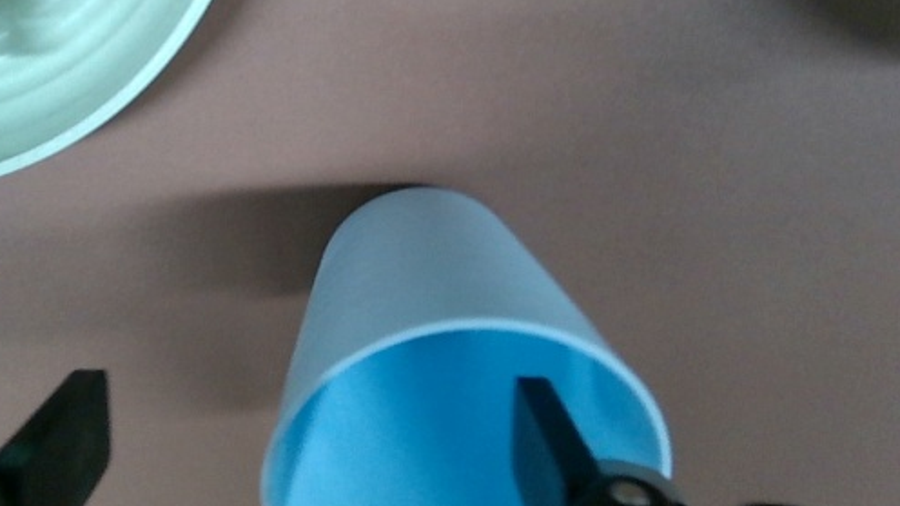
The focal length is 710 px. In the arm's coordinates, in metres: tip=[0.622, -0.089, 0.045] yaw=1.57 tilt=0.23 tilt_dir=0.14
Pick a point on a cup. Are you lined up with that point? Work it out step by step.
Cup: at (389, 481)
Spot straight below the gripper: (311, 415)
Offset right in the image: about 0.018 m
Offset up in the image: about -0.020 m
Image right, in the arm's axes = (cos(yaw), sin(yaw)) = (cos(1.57), sin(1.57)) = (0.001, 1.000)
Image up, in the arm's axes = (-sin(yaw), cos(yaw)) = (-1.000, 0.001)
Move = offset right * image right + offset up * image up = 0.018 * (0.001, 1.000) + (-0.020) * (-1.000, 0.001) = (0.020, 0.018) m
Target = tip + move = (0.622, -0.089) + (0.020, 0.018) = (0.642, -0.071) m
Length of the move = sqrt(0.020^2 + 0.018^2) = 0.027 m
Lined up (within 0.02 m)? 0.027 >= 0.02, so no
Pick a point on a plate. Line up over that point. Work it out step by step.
Plate: at (62, 49)
Spot straight below the gripper: (311, 415)
Offset right in the image: about -0.060 m
Offset up in the image: about 0.080 m
Image right, in the arm's axes = (cos(yaw), sin(yaw)) = (cos(1.57), sin(1.57)) = (0.001, 1.000)
Image up, in the arm's axes = (-sin(yaw), cos(yaw)) = (-1.000, 0.001)
Move = offset right * image right + offset up * image up = -0.060 * (0.001, 1.000) + 0.080 * (-1.000, 0.001) = (-0.080, -0.060) m
Target = tip + move = (0.622, -0.089) + (-0.080, -0.060) = (0.542, -0.149) m
Length of the move = sqrt((-0.080)^2 + (-0.060)^2) = 0.100 m
Already lined up (within 0.02 m)? 0.100 >= 0.02, so no
